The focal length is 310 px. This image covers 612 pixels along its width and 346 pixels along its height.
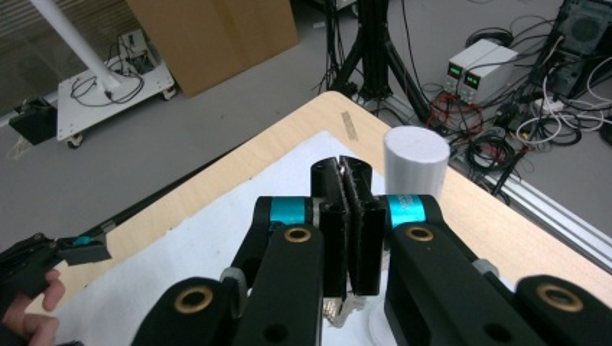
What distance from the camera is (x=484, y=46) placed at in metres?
1.294

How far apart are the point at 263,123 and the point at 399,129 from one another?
1.477 m

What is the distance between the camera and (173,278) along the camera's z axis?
0.385 meters

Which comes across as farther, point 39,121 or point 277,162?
point 39,121

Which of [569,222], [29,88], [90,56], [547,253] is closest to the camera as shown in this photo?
[547,253]

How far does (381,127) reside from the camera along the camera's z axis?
19.15 inches

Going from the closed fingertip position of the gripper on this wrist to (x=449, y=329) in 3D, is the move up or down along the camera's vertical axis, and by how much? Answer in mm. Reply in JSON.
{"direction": "down", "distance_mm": 18}

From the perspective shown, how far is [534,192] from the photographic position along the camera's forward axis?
104.8cm

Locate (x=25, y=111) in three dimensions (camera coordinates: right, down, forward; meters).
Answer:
(-1.507, -0.327, 1.673)

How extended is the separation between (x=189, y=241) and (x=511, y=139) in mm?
1214

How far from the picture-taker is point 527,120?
1183 mm

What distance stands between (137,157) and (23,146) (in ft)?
2.882

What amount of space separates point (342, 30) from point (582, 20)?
3.924ft

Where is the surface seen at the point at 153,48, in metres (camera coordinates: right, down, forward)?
(-0.927, -0.759, 1.902)

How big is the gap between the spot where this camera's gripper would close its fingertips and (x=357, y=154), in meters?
0.339

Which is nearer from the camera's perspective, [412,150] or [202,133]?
[412,150]

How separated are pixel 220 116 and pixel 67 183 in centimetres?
83.4

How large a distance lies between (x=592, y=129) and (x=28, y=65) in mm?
2909

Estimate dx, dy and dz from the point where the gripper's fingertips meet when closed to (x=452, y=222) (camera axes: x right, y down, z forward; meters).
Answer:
(0.163, 0.052, 0.254)

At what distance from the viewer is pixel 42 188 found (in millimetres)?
1582

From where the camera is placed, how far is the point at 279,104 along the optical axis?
1.607m

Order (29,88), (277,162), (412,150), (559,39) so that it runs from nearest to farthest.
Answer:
(412,150)
(277,162)
(559,39)
(29,88)

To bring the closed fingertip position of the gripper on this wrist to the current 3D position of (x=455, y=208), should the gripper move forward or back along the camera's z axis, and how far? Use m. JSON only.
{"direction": "forward", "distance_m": 0.265}

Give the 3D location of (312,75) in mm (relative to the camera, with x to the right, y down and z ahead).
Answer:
(36, -526, 1704)

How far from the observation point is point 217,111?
65.93 inches

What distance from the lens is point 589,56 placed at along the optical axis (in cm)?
110.2

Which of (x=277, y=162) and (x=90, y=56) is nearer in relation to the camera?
(x=277, y=162)
